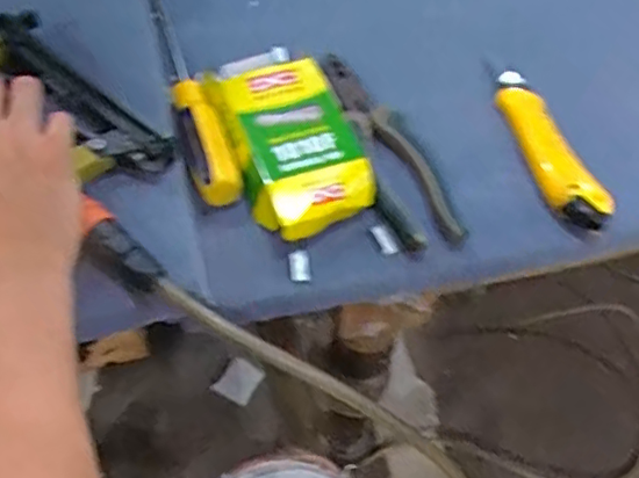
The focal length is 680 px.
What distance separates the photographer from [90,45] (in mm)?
712

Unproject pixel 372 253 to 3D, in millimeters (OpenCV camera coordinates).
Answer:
(37, 10, 476)

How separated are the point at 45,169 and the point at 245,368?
2.765 feet

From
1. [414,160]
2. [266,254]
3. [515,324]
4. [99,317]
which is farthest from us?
[515,324]

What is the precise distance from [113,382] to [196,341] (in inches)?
6.52

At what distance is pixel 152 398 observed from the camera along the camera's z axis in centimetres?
120.2

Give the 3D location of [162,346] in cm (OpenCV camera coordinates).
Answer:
(-28.3, 19.3, 122.6)

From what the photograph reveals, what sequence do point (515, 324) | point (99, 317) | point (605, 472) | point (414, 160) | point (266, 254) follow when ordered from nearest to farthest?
point (99, 317) < point (266, 254) < point (414, 160) < point (605, 472) < point (515, 324)

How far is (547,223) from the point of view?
490 millimetres

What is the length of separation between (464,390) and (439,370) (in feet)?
0.186

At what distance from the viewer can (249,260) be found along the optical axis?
1.502ft

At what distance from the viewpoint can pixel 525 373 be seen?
126.2 cm

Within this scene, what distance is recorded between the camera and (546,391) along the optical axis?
4.093 feet

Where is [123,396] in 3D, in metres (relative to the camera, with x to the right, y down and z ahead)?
(-0.345, 0.277, 1.203)

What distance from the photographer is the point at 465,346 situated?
1.273 metres

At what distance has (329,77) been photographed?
55.8 cm

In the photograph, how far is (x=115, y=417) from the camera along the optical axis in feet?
3.865

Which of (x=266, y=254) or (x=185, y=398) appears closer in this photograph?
(x=266, y=254)

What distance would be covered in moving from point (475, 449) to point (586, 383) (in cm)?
25.0

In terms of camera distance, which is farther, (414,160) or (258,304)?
(414,160)

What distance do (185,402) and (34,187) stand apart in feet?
2.826

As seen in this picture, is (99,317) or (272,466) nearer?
(99,317)

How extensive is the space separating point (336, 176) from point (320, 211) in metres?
0.029
